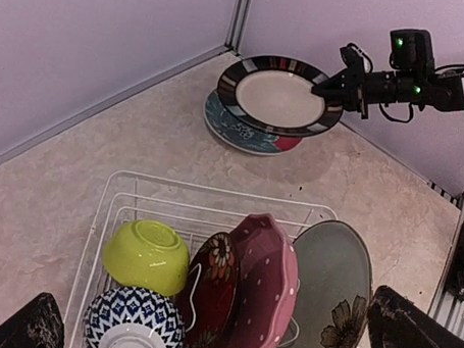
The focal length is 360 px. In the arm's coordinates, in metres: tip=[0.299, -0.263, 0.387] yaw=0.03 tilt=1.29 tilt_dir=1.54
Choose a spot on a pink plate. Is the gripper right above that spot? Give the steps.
Pink plate: pixel (263, 247)
Spot straight below the gripper: below the image
Error right in the image ≈ 0.096 m
Error up in the image ≈ 0.152 m
Image right, in the arm's axes = (cos(yaw), sin(yaw)) = (cos(0.03), sin(0.03)) = (1.000, 0.030)
Image up, in the arm's axes = (-sin(yaw), cos(yaw)) = (-0.030, 1.000)
Move = error right × image right + error up × image up = 0.096 × (1.000, 0.030) + 0.152 × (-0.030, 1.000) = (0.091, 0.155) m
Target = tip + move = (0.299, -0.263) + (0.091, 0.155) = (0.390, -0.108) m
Distance to move = √(0.091² + 0.155²) = 0.180 m
Lined up (within 0.02 m)? 0.180 ≥ 0.02, so no
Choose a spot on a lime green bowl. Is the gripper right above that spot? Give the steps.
Lime green bowl: pixel (145, 256)
Spot straight below the gripper: below the image
Error right in the image ≈ -0.027 m
Error up in the image ≈ 0.155 m
Image right, in the arm's axes = (cos(yaw), sin(yaw)) = (cos(0.03), sin(0.03)) = (1.000, 0.030)
Image up, in the arm's axes = (-sin(yaw), cos(yaw)) = (-0.030, 1.000)
Move = error right × image right + error up × image up = -0.027 × (1.000, 0.030) + 0.155 × (-0.030, 1.000) = (-0.032, 0.154) m
Target = tip + move = (0.299, -0.263) + (-0.032, 0.154) = (0.267, -0.109) m
Distance to move = √((-0.032)² + 0.154²) = 0.157 m
Lined up (within 0.02 m)? 0.157 ≥ 0.02, so no
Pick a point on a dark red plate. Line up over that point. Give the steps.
Dark red plate: pixel (209, 292)
Spot straight below the gripper: below the image
Error right in the image ≈ 0.046 m
Error up in the image ≈ 0.121 m
Image right, in the arm's axes = (cos(yaw), sin(yaw)) = (cos(0.03), sin(0.03)) = (1.000, 0.030)
Image up, in the arm's axes = (-sin(yaw), cos(yaw)) = (-0.030, 1.000)
Move = error right × image right + error up × image up = 0.046 × (1.000, 0.030) + 0.121 × (-0.030, 1.000) = (0.042, 0.122) m
Target = tip + move = (0.299, -0.263) + (0.042, 0.122) = (0.341, -0.141) m
Distance to move = √(0.042² + 0.122²) = 0.129 m
Lined up already (within 0.02 m)? 0.129 ≥ 0.02, so no
